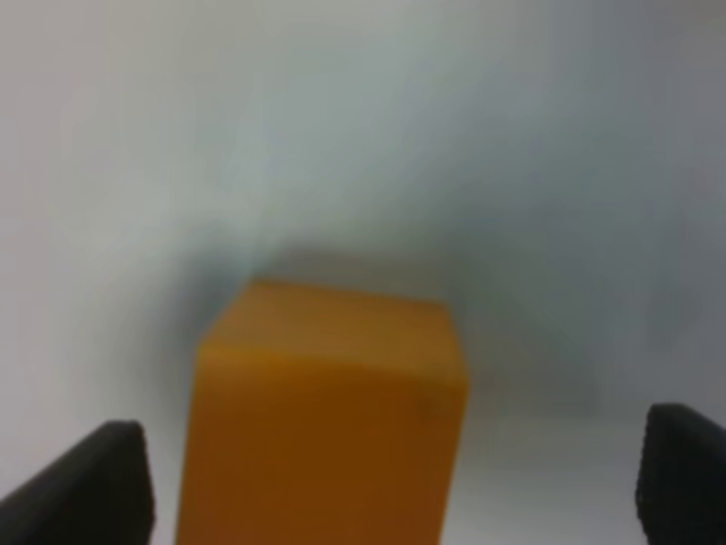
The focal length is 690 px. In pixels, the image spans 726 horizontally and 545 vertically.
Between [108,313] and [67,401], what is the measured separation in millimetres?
19

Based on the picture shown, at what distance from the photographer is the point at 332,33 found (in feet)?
0.386

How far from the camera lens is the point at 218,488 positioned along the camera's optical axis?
9.4 cm

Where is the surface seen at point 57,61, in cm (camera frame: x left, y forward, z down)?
(5.2, 11.9, -3.6)

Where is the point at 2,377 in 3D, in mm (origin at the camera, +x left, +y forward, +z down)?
(67, 129, 19)

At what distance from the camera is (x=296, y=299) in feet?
0.387

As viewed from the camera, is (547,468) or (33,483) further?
(547,468)

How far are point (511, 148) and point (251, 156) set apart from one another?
4.6cm

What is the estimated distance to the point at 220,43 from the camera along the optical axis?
0.388 feet

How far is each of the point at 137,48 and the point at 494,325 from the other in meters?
0.080

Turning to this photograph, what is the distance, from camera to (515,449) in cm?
13.5

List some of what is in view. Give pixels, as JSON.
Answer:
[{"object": "orange cube", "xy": [328, 420]}]

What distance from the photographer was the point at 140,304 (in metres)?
0.127

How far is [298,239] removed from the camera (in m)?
0.126

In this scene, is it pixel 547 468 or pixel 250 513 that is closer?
pixel 250 513

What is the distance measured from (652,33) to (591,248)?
3.8 cm

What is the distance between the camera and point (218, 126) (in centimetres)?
12.1
